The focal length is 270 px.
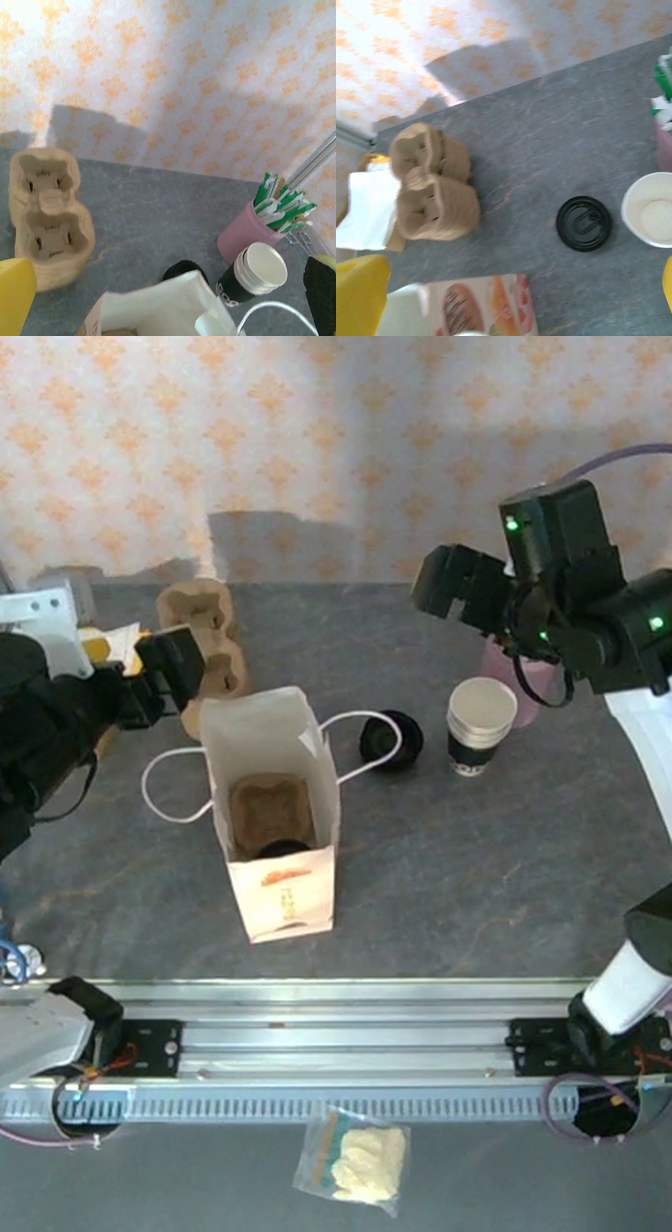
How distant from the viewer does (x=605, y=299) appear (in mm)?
427

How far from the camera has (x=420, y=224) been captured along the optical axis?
1.691 ft

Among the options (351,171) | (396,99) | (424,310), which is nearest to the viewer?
(424,310)

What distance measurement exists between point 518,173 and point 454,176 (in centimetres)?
13.1

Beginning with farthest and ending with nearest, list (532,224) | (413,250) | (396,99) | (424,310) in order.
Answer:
(396,99)
(413,250)
(532,224)
(424,310)

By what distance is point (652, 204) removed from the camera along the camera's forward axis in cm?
39.6

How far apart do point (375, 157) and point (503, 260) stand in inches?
18.66

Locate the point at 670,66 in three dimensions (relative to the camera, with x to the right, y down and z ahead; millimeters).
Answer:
(187, -115, 291)

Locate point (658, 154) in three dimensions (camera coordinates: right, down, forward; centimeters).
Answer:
(24.8, -2.1, 41.7)

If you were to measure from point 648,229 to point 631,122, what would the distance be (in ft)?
0.68

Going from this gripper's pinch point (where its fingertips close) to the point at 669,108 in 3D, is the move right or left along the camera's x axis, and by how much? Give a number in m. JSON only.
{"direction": "right", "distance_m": 0.171}

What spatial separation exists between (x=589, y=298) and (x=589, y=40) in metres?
0.49

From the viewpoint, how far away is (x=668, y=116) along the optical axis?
0.28m

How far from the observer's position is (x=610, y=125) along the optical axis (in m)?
0.52

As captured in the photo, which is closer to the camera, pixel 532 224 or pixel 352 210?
pixel 532 224

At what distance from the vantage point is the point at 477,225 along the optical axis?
590 millimetres

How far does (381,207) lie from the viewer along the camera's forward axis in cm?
68.5

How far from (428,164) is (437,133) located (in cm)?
6.8

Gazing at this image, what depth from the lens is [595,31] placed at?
1.710 ft

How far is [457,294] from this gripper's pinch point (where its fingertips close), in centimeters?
25.7

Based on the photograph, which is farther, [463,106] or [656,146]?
[463,106]

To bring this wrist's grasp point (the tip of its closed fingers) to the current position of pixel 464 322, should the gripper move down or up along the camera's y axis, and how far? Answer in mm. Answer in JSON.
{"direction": "down", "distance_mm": 137}

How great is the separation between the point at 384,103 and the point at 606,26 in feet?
1.88

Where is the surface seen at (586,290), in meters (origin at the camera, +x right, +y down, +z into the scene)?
(0.137, 0.204, 0.446)

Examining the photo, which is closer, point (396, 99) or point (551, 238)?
point (551, 238)

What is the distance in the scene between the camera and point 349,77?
25.70 inches

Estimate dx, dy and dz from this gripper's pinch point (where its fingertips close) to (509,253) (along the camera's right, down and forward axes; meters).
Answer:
(0.003, 0.131, 0.442)
